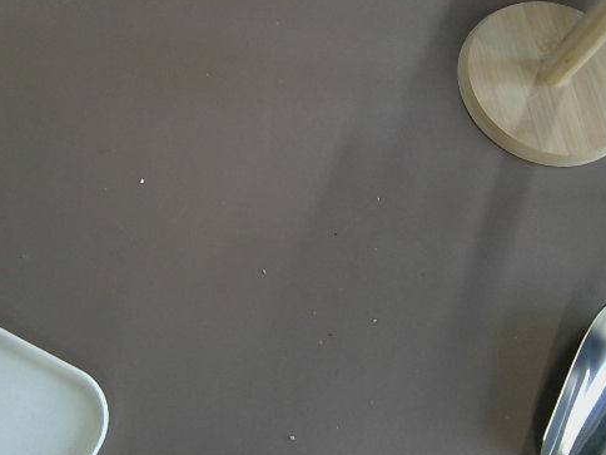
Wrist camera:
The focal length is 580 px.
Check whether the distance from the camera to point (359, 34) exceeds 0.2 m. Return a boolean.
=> True
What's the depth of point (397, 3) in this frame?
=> 0.496 m
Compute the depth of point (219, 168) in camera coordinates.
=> 0.440 m
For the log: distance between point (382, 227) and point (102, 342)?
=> 0.215 m
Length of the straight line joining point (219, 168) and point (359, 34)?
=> 0.168 m
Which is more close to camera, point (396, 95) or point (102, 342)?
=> Point (102, 342)
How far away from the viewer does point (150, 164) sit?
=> 0.436 m
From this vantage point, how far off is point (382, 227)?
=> 0.435 m
